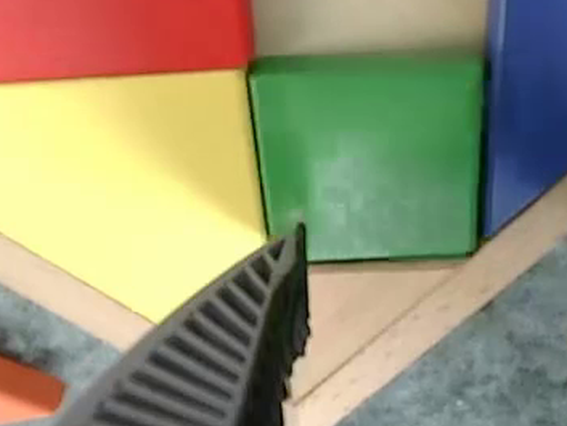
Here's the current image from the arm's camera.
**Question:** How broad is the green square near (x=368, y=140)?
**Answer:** Approximately 36 mm.

